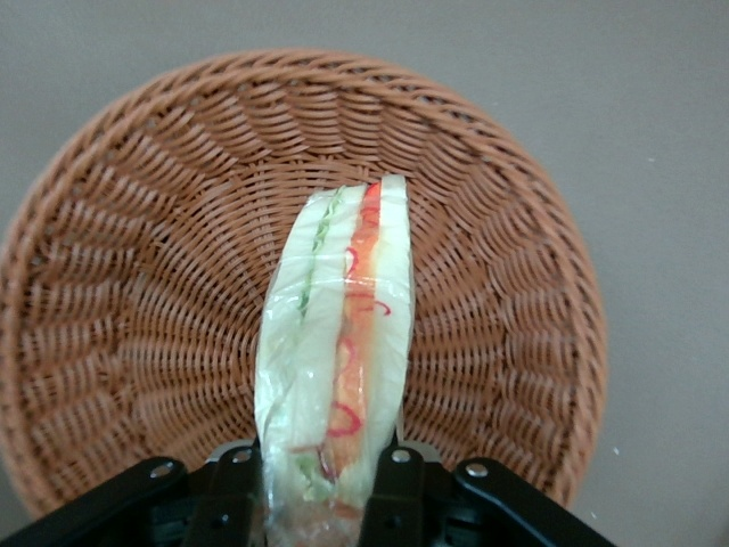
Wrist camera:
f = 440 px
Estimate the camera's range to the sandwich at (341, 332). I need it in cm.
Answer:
14.4
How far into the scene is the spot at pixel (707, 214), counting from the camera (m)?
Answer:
0.251
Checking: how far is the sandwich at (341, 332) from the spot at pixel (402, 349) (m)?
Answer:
0.021
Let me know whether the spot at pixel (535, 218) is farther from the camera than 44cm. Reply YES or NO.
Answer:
NO
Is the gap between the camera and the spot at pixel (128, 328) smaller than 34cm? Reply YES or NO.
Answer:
YES
